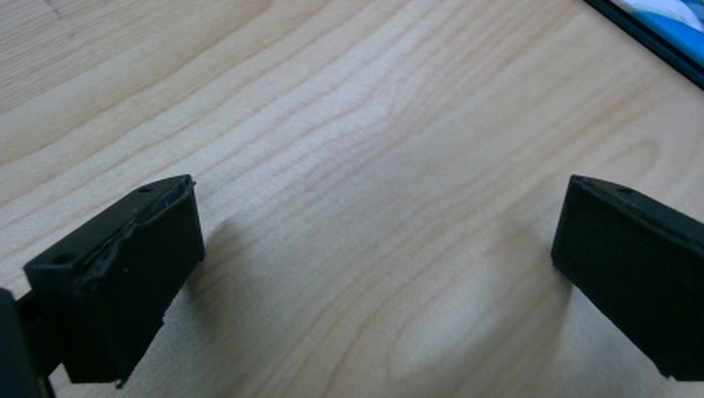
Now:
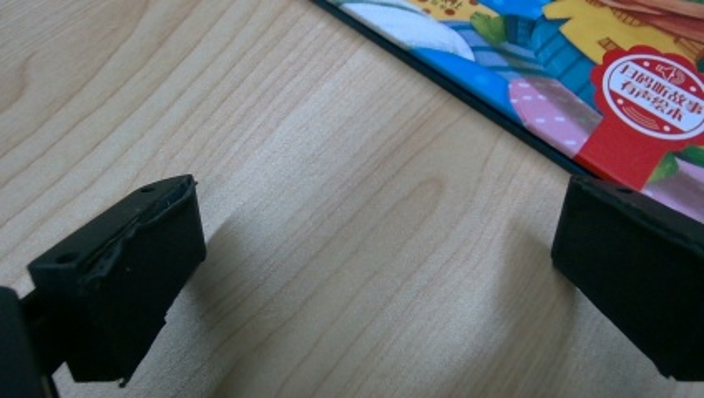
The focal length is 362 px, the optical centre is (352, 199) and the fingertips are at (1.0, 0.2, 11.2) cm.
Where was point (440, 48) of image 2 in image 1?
[667, 15]
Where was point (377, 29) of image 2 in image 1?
out of view
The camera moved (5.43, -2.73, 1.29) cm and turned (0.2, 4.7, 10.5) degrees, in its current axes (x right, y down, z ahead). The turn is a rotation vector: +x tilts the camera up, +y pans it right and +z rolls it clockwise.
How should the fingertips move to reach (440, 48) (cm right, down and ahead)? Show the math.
Same point in image 1: (667, 15)
Lens distortion: small
Corrected for the turn = (667, 15) rotated by (-0.2, -4.7, -10.5) degrees = (583, -21)
Disparity in x = 583 - 440 = 143 px
Pixels from centre = 583 - 352 = 231 px
Depth = (focal length * move right - pixels from centre * move ahead) / disparity = (362 * 5.43 - 231 * 1.29) / 143 = (1965.66 - 297.99) / 143 = 1667.67 / 143 = 11.7 cm
Right of the camera = (x - centre x) * depth / focal length = (440 - 352) * 11.7 / 362 = 2.8 cm
Down from the camera = (y - centre y) * depth / focal length = (48 - 199) * 11.7 / 362 = -4.9 cm
Offset = (right, down, depth) - fingertips = (2.8, -4.9, 11.7) - (1.0, 0.2, 11.2) = (1.8, -5.1, 0.5) cm
Between the fingers? no
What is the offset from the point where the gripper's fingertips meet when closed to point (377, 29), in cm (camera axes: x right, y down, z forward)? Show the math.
Same point in image 1: out of view, so can't triangulate
Depth ~ 12.4 cm
Right of the camera = (x - centre x) * depth / focal length = (377 - 352) * 12.4 / 362 = 0.9 cm
Down from the camera = (y - centre y) * depth / focal length = (29 - 199) * 12.4 / 362 = -5.8 cm
Offset = (right, down, depth) - fingertips = (0.9, -5.8, 12.4) - (1.0, 0.2, 11.2) = (-0.1, -6.0, 1.2) cm
Between the fingers? no
